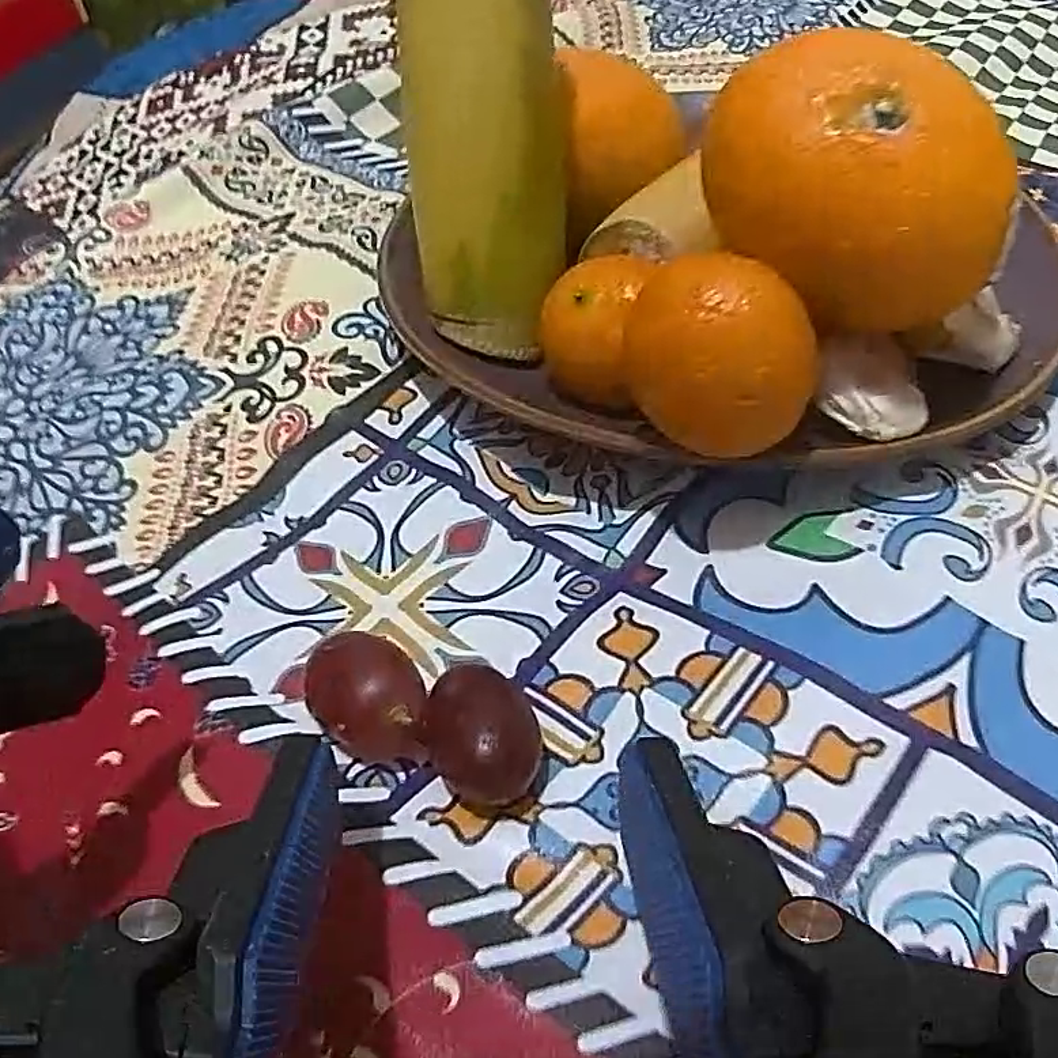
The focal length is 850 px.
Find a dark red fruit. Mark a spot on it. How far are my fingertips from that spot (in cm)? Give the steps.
Where the fingertips would meet: pixel (478, 791), depth ≈ 12.9 cm
Dark red fruit: pixel (476, 728), depth ≈ 13.3 cm
Forward = object depth - fingertip depth = 13.3 - 12.9 = 0.4 cm
Right of the fingertips ≈ 0.0 cm
Down from the fingertips ≈ -1.0 cm
Distance = √(forward² + right² + down²) = √(0.4² + 0.0² + (-1.0)²) = 1.1 cm
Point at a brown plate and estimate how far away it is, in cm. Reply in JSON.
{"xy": [1035, 286], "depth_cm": 17.0}
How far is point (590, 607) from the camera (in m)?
0.160
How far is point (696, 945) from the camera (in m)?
0.078
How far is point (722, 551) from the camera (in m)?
0.160
